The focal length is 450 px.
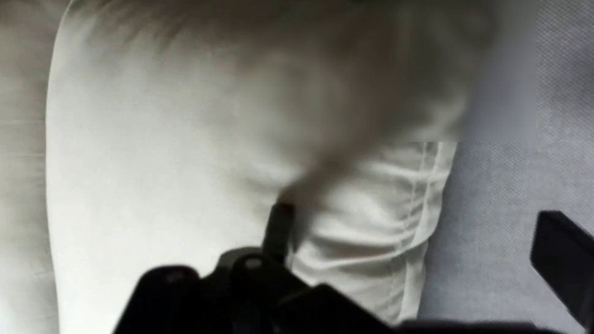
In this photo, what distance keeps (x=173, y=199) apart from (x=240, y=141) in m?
0.05

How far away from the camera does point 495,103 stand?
212mm

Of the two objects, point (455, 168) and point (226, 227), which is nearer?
point (226, 227)

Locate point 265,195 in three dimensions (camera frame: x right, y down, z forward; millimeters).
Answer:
(-12, 11, 177)

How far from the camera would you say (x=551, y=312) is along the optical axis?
20.6 centimetres

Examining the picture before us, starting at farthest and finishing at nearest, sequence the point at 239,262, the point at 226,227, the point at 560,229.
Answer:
the point at 226,227 > the point at 560,229 > the point at 239,262

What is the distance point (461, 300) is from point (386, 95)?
140 millimetres

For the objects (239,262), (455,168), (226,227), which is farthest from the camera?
(455,168)

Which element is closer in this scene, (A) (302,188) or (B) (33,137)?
(A) (302,188)

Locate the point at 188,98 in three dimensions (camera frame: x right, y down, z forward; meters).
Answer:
(-0.045, -0.029, 0.193)

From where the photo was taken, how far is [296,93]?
0.17m

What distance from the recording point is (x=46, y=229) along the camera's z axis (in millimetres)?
422

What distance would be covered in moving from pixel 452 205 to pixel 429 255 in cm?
3.3

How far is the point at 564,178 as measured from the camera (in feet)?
0.64

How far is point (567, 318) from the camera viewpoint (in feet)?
0.66

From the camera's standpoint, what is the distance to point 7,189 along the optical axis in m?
0.42

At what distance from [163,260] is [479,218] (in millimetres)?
159

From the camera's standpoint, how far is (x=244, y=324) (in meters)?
0.12

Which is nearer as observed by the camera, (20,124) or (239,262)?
(239,262)

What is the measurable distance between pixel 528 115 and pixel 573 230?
84 mm

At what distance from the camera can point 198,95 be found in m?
0.19

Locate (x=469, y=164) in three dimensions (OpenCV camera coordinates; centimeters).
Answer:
(8.8, -0.1, 22.4)
